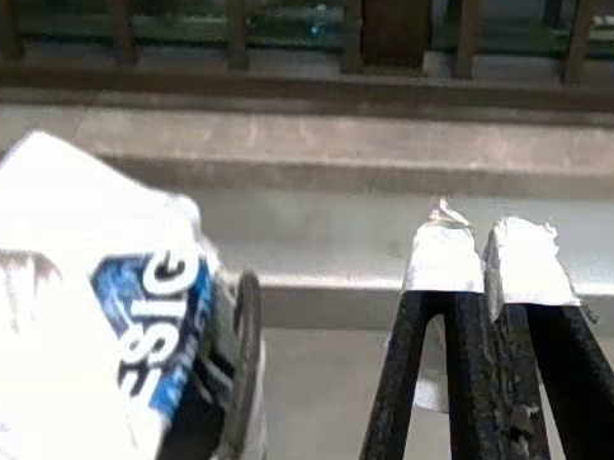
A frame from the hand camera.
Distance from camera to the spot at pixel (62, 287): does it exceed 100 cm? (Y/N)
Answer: N
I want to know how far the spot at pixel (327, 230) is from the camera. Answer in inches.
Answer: 38.4
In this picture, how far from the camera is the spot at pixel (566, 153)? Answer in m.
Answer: 0.874
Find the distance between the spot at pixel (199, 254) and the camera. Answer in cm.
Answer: 64.8
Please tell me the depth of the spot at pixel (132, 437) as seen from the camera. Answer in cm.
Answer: 53.1
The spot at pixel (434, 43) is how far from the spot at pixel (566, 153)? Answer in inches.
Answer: 7.7
